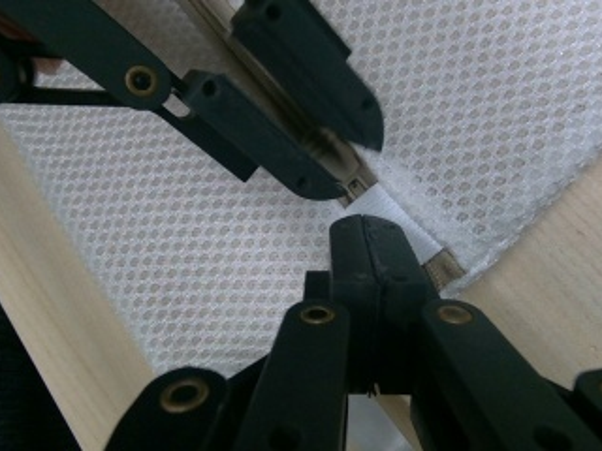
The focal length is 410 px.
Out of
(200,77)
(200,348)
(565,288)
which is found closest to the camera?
(200,77)

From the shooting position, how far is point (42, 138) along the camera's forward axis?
147 mm

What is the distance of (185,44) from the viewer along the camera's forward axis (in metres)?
0.133

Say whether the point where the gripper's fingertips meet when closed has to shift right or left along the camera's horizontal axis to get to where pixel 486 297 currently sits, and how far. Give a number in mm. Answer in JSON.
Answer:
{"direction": "right", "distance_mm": 32}

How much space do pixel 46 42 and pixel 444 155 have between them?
0.092m

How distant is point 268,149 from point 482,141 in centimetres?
6.2

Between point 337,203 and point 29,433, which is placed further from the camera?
point 29,433

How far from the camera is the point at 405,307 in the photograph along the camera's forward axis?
0.069 m

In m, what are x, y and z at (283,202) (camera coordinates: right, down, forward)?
(-0.005, -0.007, 0.121)

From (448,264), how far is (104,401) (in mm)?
110

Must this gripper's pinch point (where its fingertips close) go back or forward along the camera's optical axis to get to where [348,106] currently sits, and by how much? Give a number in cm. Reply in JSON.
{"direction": "back", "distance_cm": 2.2}

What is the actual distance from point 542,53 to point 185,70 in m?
0.105

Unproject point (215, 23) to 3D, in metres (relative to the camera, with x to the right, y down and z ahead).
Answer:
(-0.027, -0.064, 0.131)

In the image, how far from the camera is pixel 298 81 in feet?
0.289

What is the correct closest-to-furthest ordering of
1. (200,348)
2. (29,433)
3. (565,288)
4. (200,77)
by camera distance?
(200,77) → (565,288) → (200,348) → (29,433)

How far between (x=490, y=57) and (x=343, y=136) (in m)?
0.053

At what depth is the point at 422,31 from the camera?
117 millimetres

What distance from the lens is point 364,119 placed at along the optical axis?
9.2 cm

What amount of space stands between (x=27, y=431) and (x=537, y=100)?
19.5 centimetres

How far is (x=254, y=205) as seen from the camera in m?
0.123

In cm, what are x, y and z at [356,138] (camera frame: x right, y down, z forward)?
(1.3, -2.1, 9.5)

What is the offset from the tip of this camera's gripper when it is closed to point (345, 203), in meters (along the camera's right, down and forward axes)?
(-0.003, -0.013, 0.004)

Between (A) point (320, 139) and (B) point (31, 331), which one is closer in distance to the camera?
(A) point (320, 139)

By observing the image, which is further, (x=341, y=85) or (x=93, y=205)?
(x=93, y=205)

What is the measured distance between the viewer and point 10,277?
0.142 meters

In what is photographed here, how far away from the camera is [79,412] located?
12.9cm

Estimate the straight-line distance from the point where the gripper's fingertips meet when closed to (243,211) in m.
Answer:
0.037
